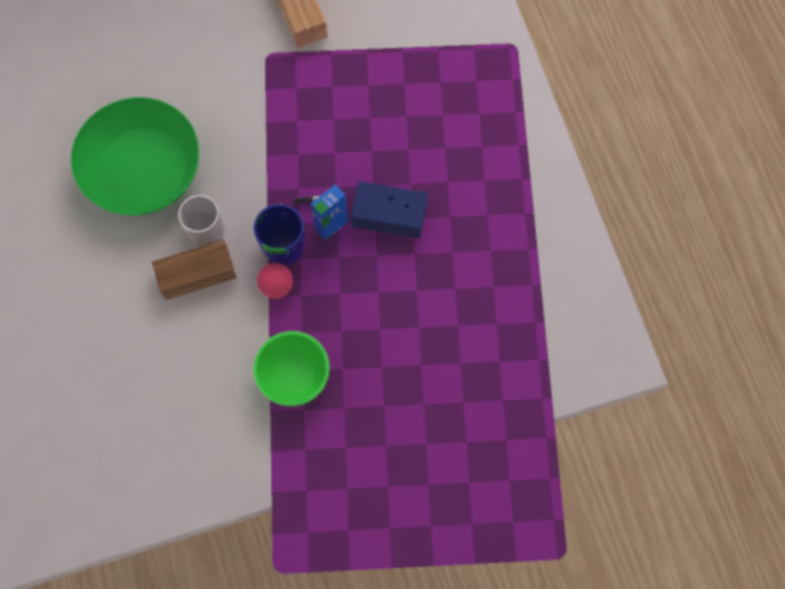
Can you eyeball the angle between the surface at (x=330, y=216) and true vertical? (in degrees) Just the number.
0
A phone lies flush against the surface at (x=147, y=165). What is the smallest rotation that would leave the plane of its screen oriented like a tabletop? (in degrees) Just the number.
0
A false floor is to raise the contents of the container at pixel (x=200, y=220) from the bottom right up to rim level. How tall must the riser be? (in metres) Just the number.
0.050
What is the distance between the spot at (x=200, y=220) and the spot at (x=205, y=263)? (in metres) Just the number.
0.071
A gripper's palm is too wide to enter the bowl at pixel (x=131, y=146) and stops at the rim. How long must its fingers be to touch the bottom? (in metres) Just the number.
0.036
